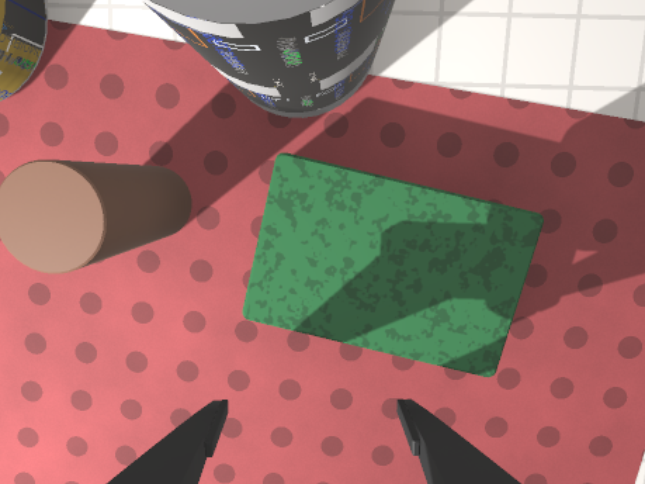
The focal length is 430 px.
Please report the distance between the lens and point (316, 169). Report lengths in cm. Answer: ~14.7 centimeters
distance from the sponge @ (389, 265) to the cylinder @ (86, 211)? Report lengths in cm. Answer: ~9.6 centimeters
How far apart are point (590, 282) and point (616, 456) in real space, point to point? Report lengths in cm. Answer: ~8.2 centimeters
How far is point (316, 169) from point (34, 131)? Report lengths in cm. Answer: ~12.6 centimeters
